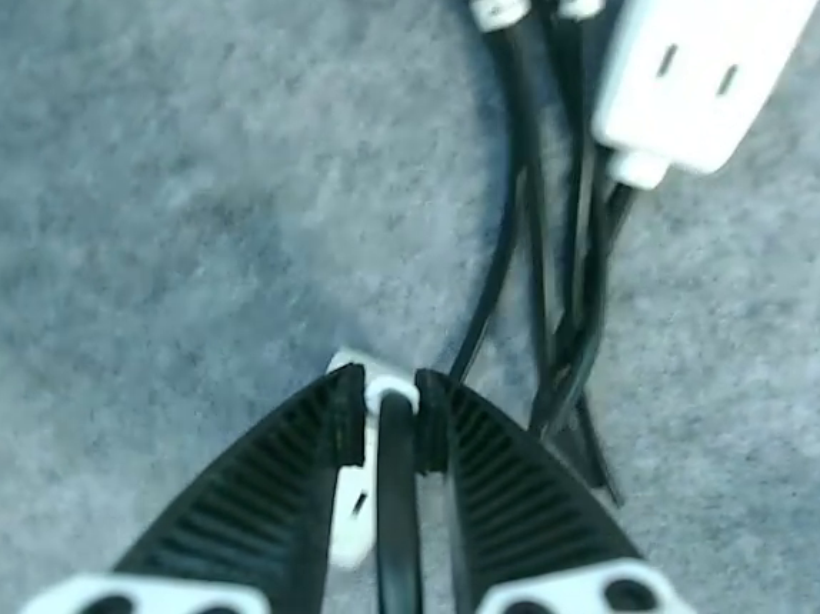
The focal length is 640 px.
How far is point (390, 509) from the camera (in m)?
0.11
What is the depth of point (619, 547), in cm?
8.3
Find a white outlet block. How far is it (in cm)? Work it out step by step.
Position in the image: (723, 44)
Opposite edges: (625, 1), (778, 78)
Apparent size = √((778 − 625)² + (78 − 1)²) = 171 px
Real size ≈ 3.2 cm
Depth = focal length × real size / apparent size = 640 × 3.2 / 171 = 12.0 cm
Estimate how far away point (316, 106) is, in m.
0.15
